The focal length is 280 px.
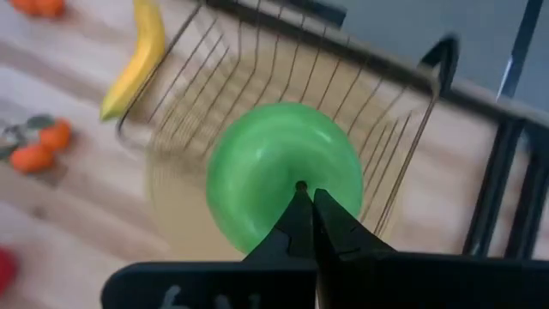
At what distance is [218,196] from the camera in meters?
0.12

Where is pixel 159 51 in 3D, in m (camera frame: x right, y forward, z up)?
(-0.177, 0.419, 0.160)

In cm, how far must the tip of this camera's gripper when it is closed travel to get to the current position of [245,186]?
2.3

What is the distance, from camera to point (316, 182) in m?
0.12

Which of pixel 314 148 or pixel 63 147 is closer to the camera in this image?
pixel 314 148

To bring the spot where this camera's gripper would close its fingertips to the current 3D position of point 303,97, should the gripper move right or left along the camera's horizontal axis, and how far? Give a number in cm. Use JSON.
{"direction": "right", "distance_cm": 3.3}

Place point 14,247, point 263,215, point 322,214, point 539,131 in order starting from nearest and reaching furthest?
point 322,214
point 263,215
point 14,247
point 539,131

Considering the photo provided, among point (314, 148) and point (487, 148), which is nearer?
point (314, 148)

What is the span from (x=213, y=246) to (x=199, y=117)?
19.0 cm

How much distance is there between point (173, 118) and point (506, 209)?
513 millimetres

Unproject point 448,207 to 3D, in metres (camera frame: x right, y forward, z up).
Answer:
(0.258, 0.409, -0.076)

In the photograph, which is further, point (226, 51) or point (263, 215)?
point (226, 51)

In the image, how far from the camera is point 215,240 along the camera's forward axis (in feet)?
1.25

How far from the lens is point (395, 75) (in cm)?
44.5

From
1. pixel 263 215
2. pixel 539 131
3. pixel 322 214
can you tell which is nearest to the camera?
pixel 322 214

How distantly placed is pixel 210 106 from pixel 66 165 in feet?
0.73

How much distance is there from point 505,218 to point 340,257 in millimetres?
474

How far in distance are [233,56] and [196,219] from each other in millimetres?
260

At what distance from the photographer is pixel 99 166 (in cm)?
39.5

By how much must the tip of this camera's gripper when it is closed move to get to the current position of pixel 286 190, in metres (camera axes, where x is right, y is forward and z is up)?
(-0.006, 0.005, 0.005)

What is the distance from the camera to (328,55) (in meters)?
0.45

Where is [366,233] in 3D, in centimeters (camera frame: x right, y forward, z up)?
(2.3, 7.0, -1.9)

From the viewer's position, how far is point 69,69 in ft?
1.39

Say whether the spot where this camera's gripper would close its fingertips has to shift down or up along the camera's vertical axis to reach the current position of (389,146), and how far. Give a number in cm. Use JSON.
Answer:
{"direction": "up", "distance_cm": 3.3}

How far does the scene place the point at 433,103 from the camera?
0.27m

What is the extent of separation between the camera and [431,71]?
0.44m

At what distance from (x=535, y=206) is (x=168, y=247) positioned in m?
0.53
